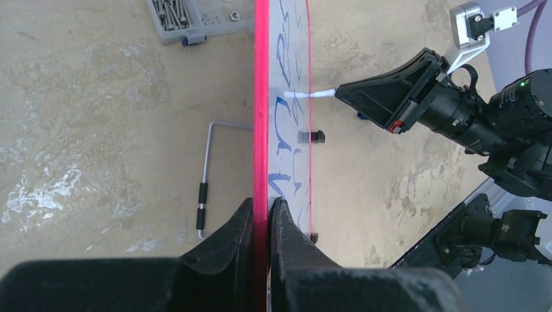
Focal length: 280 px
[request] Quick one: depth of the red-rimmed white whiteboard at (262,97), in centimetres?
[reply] 11.9 centimetres.
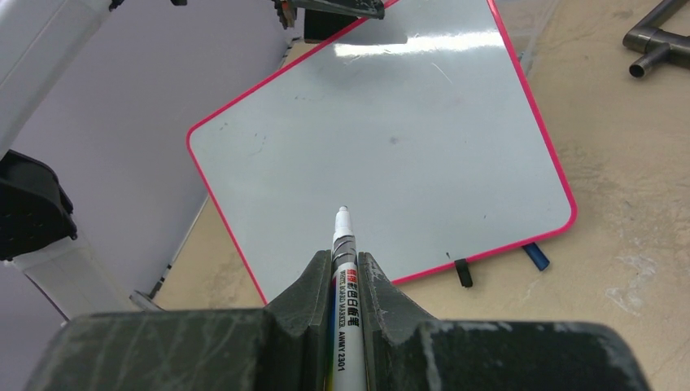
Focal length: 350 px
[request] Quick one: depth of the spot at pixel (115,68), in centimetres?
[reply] 67.7 centimetres.
